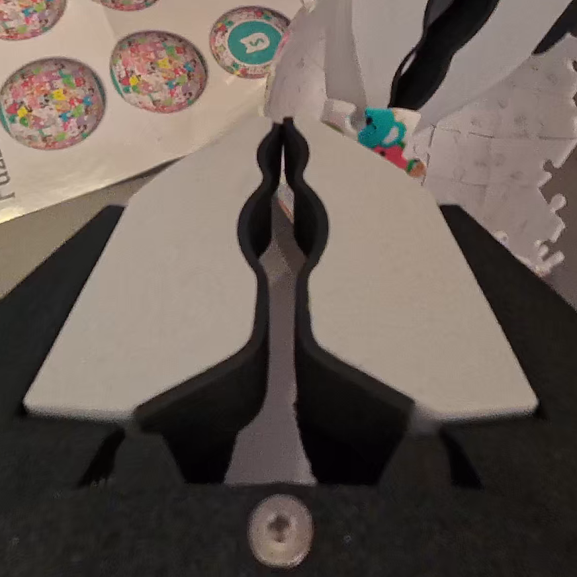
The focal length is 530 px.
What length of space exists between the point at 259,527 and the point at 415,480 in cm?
1.7

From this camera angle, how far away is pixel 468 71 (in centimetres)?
13.9

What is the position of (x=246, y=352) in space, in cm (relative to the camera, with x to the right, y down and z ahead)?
(-0.5, 0.7, 7.4)

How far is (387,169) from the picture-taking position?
0.10 metres

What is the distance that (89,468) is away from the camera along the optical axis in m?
0.06

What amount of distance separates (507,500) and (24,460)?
5.0cm

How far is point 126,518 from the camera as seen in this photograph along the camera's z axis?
0.06m

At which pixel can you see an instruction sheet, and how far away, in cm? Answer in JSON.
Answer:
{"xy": [66, 61], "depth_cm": 23.0}

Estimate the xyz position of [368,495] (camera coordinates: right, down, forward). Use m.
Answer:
(0.008, 0.019, 0.058)

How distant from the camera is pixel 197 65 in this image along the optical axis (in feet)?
0.80

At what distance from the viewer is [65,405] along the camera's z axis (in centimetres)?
6.9

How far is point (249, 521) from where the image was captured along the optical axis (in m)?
0.06

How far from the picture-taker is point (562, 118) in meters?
0.21
